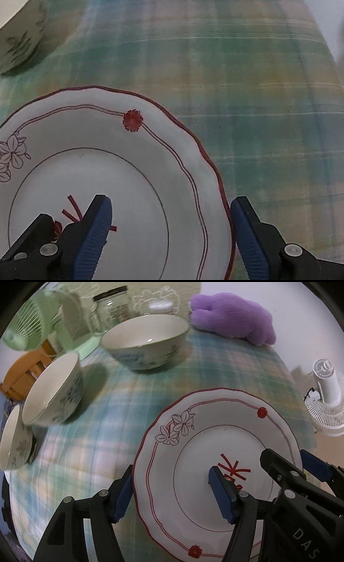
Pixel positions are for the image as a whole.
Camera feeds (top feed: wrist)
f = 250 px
Pixel column 78, row 199 has a depth from the camera of 0.13 metres.
distance from pixel column 78, row 199 to the checked tablecloth at pixel column 212, row 31 is roughly 0.17 metres
The z-distance from the camera to pixel column 110, row 144 is 0.13 metres.
In the real scene, pixel column 41, row 49 and pixel column 186, row 183 are separated by 0.21 metres, point to point.
Looking through the camera, the checked tablecloth at pixel column 212, row 31 is about 0.20 metres away.
The real-world distance between pixel column 110, row 144 and pixel column 245, row 138 is approximately 0.09 metres.
